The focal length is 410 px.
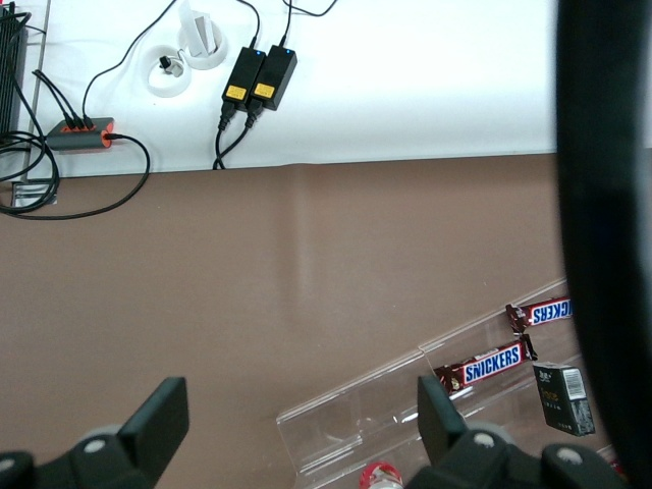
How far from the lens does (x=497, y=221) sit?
63.8 centimetres

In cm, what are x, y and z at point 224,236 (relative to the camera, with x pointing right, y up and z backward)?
(-16.7, 0.7, -62.8)

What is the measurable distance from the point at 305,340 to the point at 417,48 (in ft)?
1.742

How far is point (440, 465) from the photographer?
89 mm

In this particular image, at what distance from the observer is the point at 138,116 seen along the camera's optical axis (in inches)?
26.38

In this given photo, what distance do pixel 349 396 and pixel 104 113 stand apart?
59.5 centimetres

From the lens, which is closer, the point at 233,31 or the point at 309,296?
the point at 309,296

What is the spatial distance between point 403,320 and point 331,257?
142 millimetres

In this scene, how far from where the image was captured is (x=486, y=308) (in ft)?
1.940

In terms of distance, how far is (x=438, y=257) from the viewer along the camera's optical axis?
618 millimetres

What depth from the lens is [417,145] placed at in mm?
691

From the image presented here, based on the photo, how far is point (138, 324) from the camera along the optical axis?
589 mm

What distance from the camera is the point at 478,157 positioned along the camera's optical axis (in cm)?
69.6

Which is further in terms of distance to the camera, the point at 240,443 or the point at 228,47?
the point at 228,47

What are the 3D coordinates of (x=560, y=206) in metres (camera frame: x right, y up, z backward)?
(0.354, 0.055, -0.629)

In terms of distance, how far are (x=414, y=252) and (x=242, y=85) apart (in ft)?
1.235

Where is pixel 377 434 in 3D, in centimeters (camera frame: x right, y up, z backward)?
(6.0, -25.7, -54.0)

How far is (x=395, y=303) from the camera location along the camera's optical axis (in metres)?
0.595

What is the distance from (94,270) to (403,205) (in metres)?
0.488

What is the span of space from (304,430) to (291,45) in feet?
2.036
